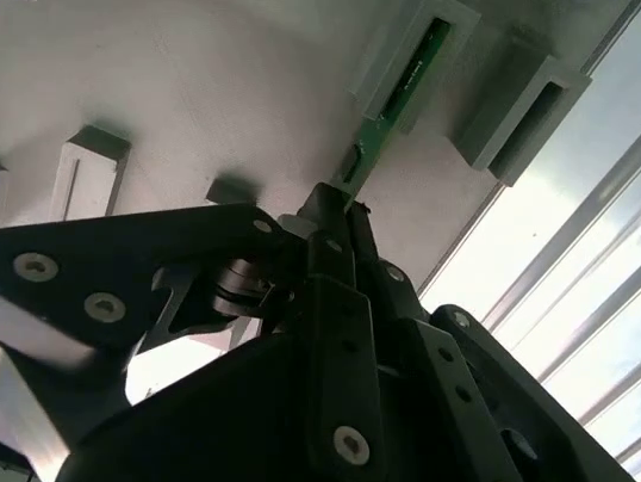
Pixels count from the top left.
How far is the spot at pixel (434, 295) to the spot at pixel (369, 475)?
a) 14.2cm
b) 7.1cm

a

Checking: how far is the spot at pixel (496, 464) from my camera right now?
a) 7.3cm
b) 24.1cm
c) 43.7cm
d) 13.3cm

a

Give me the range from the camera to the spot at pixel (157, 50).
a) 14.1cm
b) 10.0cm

a

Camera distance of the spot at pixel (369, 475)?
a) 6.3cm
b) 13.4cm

a

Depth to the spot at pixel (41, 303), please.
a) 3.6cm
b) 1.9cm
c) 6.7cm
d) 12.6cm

c

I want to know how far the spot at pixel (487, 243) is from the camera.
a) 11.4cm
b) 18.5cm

b

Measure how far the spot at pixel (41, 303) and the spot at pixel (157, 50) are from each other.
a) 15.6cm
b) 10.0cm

b

